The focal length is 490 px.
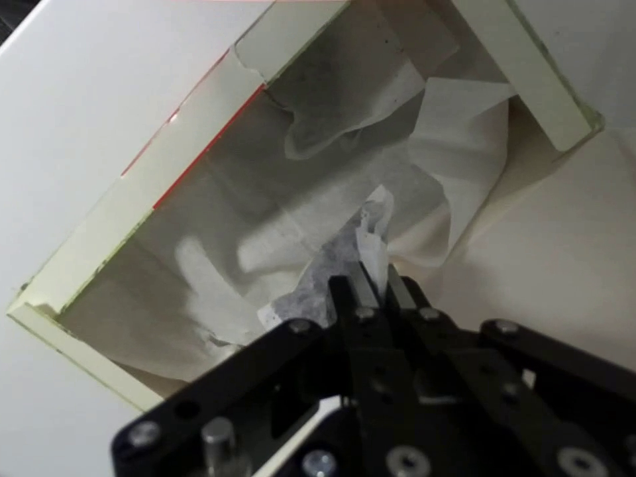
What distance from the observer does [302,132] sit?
25.5 cm

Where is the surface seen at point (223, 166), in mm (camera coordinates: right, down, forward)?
(-52, -40, 264)

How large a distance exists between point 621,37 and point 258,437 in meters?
0.347

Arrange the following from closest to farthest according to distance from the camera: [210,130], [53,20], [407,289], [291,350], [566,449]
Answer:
[566,449], [291,350], [407,289], [210,130], [53,20]

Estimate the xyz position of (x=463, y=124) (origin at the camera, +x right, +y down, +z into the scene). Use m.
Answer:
(0.060, -0.047, 0.206)

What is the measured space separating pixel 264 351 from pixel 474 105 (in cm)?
14.2

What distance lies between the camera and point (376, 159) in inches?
10.68

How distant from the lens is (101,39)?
293mm

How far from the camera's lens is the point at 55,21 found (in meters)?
0.287

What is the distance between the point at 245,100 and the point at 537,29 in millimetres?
223

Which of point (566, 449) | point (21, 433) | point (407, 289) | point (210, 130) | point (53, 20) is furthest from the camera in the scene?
point (21, 433)

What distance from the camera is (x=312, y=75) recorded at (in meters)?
0.248

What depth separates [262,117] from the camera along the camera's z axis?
26.4 cm

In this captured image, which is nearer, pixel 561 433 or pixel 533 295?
pixel 561 433

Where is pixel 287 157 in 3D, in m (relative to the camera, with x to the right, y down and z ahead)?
(-0.017, -0.044, 0.264)

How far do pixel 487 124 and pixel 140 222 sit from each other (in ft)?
0.500

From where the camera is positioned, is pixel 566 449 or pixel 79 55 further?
pixel 79 55

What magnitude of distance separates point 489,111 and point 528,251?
70mm

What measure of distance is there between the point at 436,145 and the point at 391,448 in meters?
0.158

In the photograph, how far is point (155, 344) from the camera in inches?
9.69

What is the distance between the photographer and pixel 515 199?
0.229 metres

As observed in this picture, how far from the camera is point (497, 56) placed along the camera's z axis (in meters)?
0.189

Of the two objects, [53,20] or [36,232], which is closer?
[53,20]
